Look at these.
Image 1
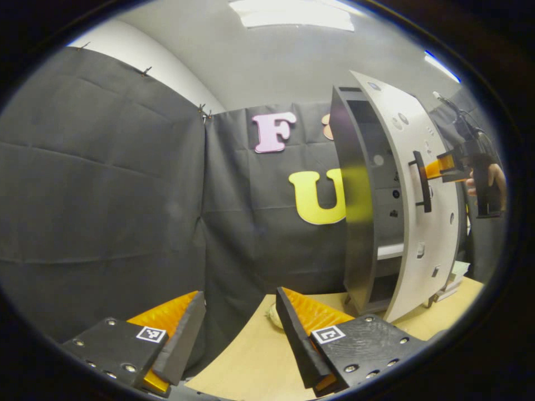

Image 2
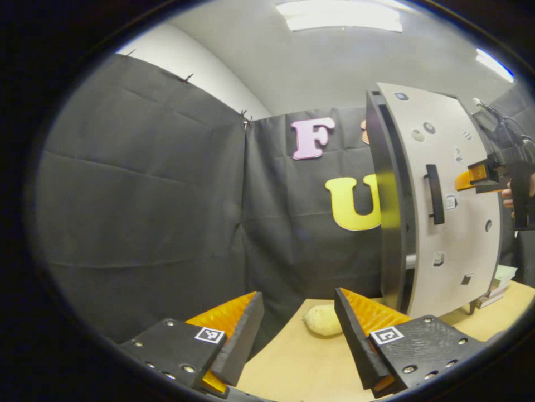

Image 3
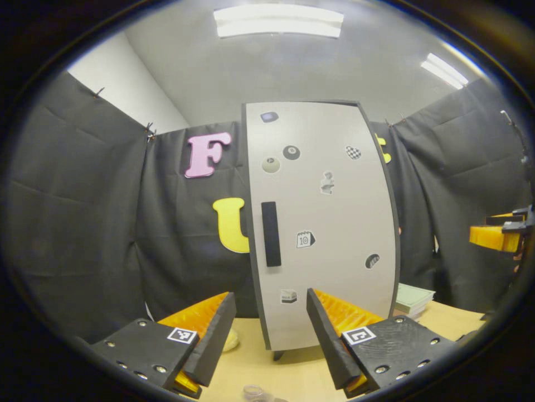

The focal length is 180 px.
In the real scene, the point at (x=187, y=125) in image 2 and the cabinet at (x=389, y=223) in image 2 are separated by 109.5 cm, point to point.
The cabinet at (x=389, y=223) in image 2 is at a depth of 51.3 cm.
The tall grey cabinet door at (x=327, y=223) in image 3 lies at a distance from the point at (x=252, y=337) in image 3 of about 72.9 cm.
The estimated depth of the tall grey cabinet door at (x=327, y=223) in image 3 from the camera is 39.8 cm.
